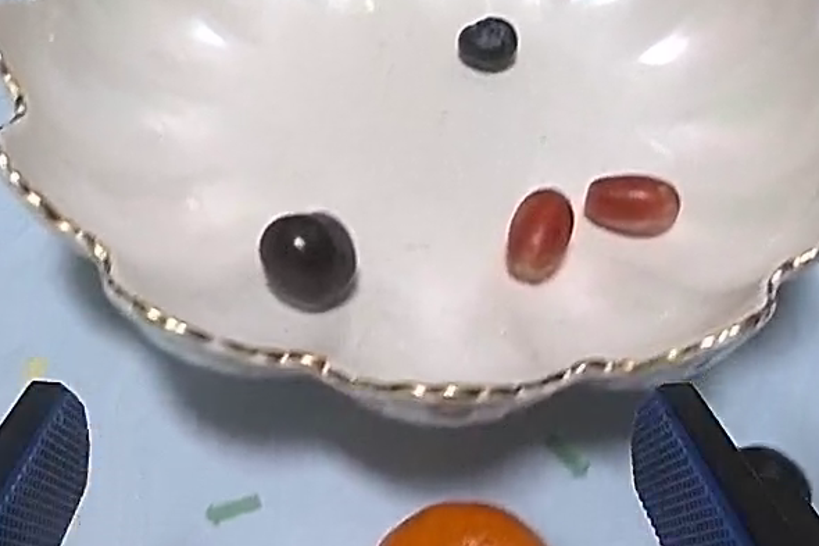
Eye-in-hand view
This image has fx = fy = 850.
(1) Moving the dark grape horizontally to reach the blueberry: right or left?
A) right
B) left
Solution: A
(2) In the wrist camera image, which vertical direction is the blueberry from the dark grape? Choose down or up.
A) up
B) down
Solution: A
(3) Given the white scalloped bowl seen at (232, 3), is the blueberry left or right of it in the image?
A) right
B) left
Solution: A
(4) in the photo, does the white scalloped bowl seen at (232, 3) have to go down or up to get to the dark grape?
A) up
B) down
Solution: B
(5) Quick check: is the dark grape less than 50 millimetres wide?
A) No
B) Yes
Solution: B
